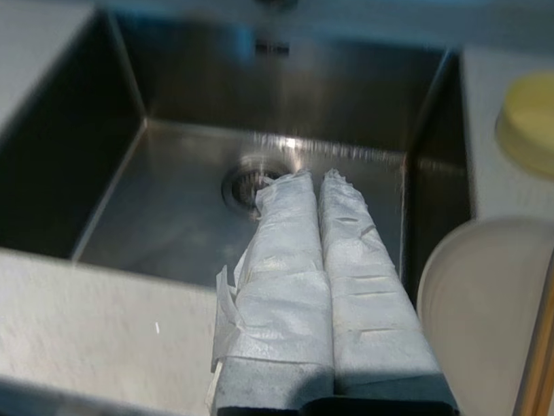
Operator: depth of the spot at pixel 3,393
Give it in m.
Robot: 0.353
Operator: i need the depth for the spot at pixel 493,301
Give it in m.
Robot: 0.344
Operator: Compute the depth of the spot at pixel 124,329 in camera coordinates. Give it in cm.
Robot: 34.8
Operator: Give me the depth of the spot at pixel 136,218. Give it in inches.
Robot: 26.6
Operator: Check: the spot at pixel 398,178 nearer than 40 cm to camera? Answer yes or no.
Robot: no
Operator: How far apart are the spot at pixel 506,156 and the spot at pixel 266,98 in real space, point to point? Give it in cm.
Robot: 38.1
